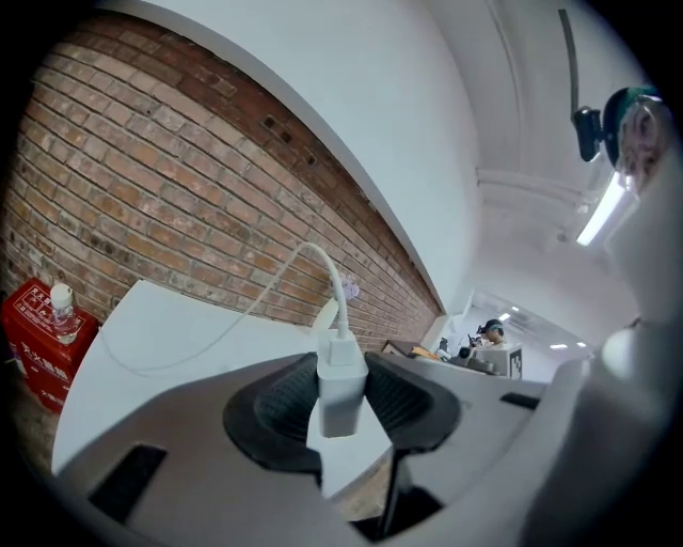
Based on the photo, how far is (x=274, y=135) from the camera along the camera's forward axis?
41.2cm

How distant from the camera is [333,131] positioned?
394mm

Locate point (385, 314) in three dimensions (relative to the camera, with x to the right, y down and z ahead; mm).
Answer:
(372, 342, 1294)

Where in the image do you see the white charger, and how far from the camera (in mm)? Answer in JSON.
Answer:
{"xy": [342, 394], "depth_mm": 92}

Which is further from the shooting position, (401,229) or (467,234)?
(467,234)

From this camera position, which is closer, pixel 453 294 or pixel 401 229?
pixel 401 229

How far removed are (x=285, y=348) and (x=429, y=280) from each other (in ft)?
4.218

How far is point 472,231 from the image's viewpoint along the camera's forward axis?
178.2 cm

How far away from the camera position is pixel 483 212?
206.2 centimetres

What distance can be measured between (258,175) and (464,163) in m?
1.609

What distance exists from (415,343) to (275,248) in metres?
2.396

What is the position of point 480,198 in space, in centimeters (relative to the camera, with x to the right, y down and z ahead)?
(191.5, -103.8, 168.1)

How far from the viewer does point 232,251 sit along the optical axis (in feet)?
1.561

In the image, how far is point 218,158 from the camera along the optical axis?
13.70 inches

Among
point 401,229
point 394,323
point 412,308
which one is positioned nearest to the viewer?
point 401,229

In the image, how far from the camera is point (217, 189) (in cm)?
38.3

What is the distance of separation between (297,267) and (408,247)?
0.692 m

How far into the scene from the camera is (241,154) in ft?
1.257
